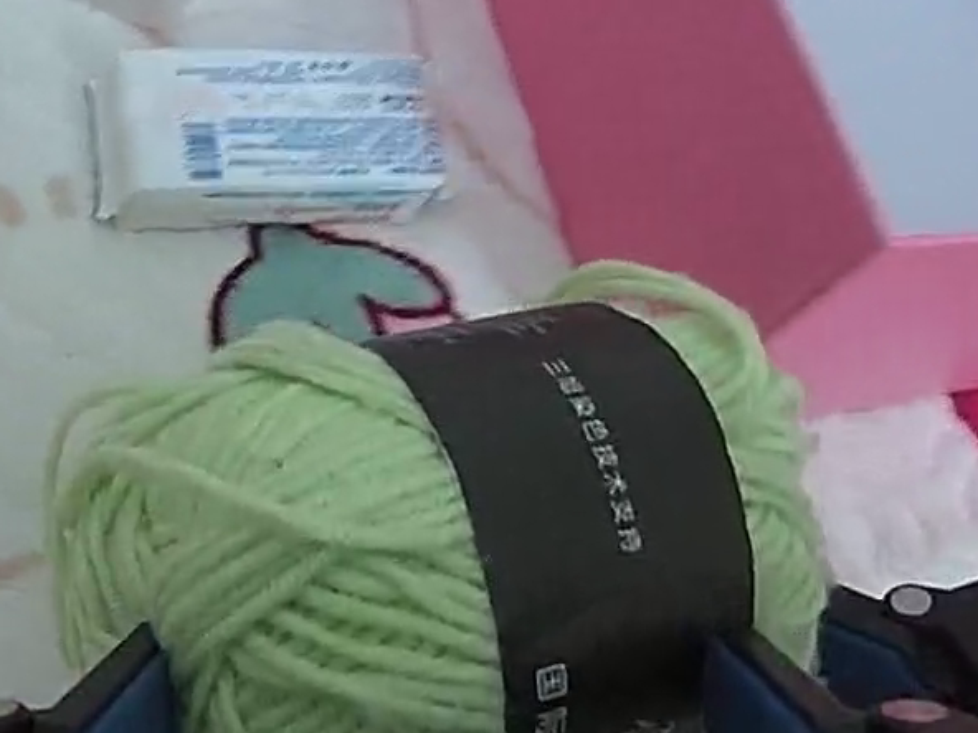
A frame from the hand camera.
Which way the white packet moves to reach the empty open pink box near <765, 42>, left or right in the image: right.
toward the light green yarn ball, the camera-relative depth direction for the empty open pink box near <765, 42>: closer
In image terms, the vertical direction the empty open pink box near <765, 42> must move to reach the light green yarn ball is down.
